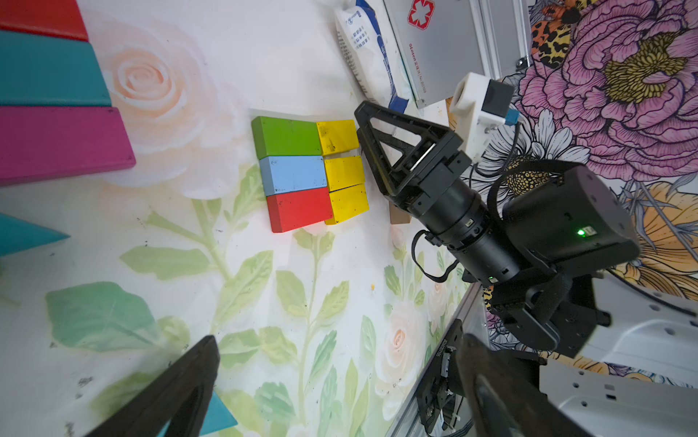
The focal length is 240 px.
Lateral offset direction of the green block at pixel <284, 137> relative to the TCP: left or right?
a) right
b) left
b
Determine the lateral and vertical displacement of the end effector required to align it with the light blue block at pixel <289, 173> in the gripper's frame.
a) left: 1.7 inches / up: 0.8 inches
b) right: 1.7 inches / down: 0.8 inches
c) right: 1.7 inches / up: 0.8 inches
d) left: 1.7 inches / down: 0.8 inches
a
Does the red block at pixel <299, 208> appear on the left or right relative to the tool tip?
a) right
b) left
b
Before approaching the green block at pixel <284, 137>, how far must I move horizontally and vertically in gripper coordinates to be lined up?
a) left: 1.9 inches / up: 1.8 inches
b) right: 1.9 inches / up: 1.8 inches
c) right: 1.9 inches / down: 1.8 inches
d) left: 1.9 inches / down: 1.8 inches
a
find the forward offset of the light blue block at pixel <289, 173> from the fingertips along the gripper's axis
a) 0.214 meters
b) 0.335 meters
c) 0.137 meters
c
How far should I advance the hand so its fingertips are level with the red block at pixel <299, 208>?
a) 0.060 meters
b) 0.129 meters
b
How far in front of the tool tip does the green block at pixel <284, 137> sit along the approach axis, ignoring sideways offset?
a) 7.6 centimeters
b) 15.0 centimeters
b
